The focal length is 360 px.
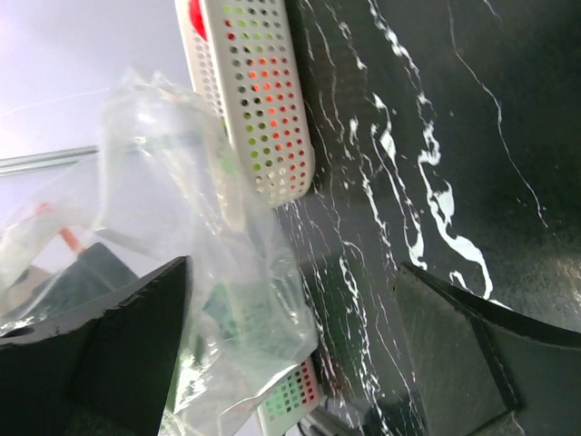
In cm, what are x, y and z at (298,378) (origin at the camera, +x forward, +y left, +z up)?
(53.3, -0.6, -23.5)

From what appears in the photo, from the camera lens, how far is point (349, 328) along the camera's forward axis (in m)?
0.386

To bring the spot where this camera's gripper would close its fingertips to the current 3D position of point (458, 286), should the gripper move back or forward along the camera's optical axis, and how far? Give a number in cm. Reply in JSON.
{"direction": "forward", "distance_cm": 5.6}

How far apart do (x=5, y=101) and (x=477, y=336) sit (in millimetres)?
909

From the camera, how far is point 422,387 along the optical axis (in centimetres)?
11.8

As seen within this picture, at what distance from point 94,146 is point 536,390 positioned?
1056 millimetres

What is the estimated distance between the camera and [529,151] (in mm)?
146

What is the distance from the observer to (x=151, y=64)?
2.361ft

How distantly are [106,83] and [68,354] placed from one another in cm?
81.1

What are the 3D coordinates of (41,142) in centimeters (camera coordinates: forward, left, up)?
(84.8, 61.0, 19.2)

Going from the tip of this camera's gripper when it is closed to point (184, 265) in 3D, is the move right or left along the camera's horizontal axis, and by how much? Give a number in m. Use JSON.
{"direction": "left", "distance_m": 0.042}

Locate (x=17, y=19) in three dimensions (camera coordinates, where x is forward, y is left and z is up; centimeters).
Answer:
(55.0, 43.1, 31.6)

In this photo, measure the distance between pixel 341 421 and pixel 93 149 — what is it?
34.22 inches

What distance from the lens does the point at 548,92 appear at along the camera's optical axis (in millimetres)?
134

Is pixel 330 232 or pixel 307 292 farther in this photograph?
pixel 307 292

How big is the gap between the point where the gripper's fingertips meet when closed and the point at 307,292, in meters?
0.372

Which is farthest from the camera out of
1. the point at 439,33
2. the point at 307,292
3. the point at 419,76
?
the point at 307,292

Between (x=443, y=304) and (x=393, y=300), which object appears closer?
(x=443, y=304)

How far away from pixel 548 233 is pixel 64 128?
962 mm

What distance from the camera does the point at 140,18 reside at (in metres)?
0.611

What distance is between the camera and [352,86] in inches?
10.55

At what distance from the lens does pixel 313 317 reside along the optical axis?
0.510 m

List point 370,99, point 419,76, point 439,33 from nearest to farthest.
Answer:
1. point 439,33
2. point 419,76
3. point 370,99

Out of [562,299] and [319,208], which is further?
[319,208]

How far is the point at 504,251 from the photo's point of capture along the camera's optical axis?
6.68 inches

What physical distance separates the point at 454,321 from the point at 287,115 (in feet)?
0.914

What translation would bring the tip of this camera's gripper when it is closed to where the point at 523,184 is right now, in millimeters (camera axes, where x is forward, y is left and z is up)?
(3, -101, 35)
